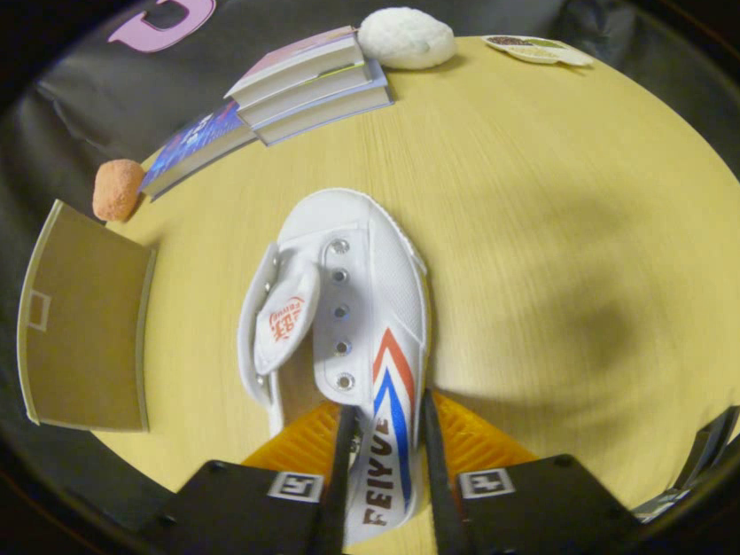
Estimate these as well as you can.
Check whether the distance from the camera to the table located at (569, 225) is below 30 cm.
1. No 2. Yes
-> 2
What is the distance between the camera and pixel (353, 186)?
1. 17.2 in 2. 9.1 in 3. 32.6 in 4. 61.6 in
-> 2
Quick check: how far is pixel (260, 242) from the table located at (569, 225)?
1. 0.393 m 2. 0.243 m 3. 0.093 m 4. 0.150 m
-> 2
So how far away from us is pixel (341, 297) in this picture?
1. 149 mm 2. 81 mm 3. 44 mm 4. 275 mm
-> 1
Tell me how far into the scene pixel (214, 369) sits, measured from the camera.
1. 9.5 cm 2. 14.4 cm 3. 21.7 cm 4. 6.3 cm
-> 3
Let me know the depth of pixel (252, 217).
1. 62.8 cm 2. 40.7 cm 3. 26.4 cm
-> 3
